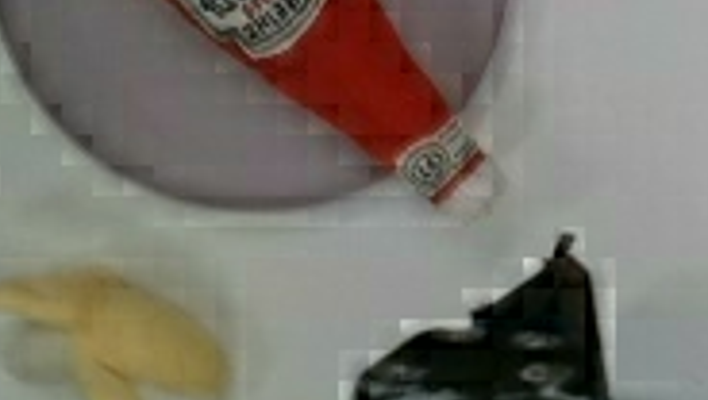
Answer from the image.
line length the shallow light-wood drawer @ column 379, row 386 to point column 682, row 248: Not visible
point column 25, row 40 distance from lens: 21.9 inches
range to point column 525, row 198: 22.3 inches
